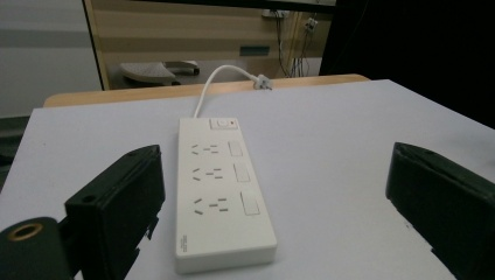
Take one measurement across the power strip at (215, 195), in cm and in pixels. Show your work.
Actual size ≈ 8.4 cm
Opposite edges: (178, 195), (262, 195)
Size in pixels = 262 - 178 = 84 px
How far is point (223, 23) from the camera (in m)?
1.495
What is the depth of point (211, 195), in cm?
25.2
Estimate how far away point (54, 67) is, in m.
1.227
